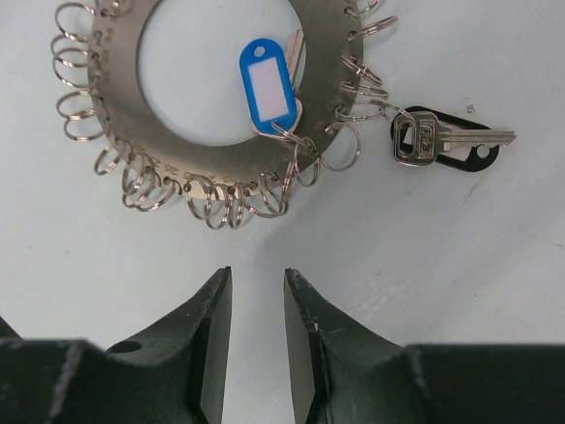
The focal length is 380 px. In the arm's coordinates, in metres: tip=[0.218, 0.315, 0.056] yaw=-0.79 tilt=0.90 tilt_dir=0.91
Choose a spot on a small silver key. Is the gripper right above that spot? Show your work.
Small silver key: pixel (435, 139)
Spot straight below the gripper: (271, 268)
Error right in the picture ≈ 0.075 m
Error up in the picture ≈ 0.059 m
Picture right, in the arm's axes = (cos(yaw), sin(yaw)) = (cos(-0.79), sin(-0.79)) = (0.704, -0.710)
Picture up, in the arm's axes = (-sin(yaw), cos(yaw)) = (0.710, 0.704)
Move = error right × picture right + error up × picture up = 0.075 × (0.704, -0.710) + 0.059 × (0.710, 0.704) = (0.095, -0.012) m
New position = tip + move = (0.218, 0.315) + (0.095, -0.012) = (0.313, 0.303) m
Length of the move = √(0.095² + (-0.012)²) = 0.096 m
Lined up (within 0.02 m)? 0.096 ≥ 0.02, so no
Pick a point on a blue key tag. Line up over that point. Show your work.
Blue key tag: pixel (268, 82)
Spot straight below the gripper: (271, 268)
Error right in the picture ≈ 0.000 m
Error up in the picture ≈ 0.088 m
Picture right, in the arm's axes = (cos(yaw), sin(yaw)) = (cos(-0.79), sin(-0.79)) = (0.704, -0.710)
Picture up, in the arm's axes = (-sin(yaw), cos(yaw)) = (0.710, 0.704)
Move = error right × picture right + error up × picture up = 0.000 × (0.704, -0.710) + 0.088 × (0.710, 0.704) = (0.062, 0.062) m
New position = tip + move = (0.218, 0.315) + (0.062, 0.062) = (0.280, 0.377) m
Length of the move = √(0.062² + 0.062²) = 0.088 m
Already lined up (within 0.02 m)? 0.088 ≥ 0.02, so no
